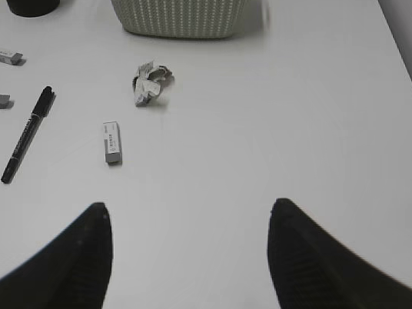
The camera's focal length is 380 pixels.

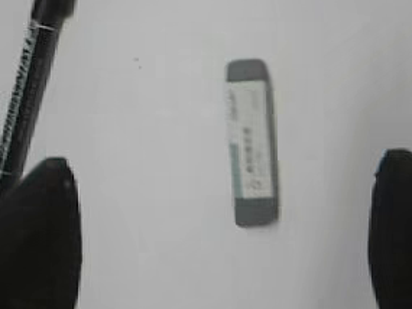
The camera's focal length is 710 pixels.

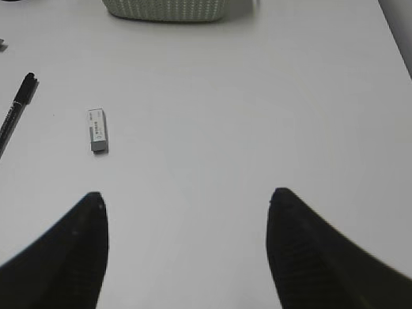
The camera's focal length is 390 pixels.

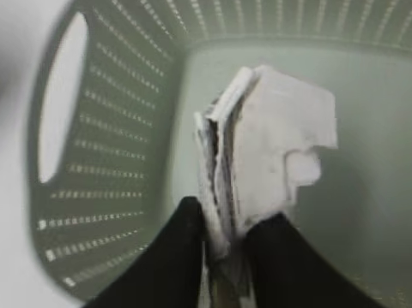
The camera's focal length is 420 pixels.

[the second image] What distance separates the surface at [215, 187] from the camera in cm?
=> approximately 28.7cm
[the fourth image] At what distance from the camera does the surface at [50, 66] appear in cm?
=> approximately 24.2cm
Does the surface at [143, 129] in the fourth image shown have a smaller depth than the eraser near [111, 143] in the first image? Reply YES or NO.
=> YES
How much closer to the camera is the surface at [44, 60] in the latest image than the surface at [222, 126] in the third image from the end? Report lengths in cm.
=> 4.2cm
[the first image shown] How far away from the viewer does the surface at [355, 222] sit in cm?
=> approximately 37.6cm
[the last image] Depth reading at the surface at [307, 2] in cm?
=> approximately 21.1cm
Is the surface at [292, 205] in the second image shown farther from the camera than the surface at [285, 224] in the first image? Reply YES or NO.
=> YES
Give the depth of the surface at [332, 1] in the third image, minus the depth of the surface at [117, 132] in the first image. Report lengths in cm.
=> 15.9cm
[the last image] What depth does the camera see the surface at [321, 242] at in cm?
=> approximately 21.6cm
